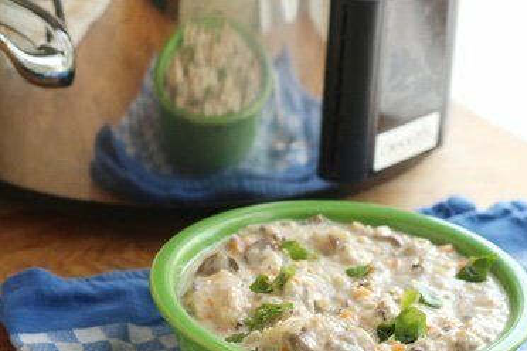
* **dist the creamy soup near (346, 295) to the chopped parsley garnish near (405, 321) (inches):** 1.7
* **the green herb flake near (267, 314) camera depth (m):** 0.662
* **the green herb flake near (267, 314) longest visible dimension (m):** 0.021
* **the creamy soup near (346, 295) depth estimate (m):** 0.691
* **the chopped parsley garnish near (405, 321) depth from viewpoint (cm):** 65.8
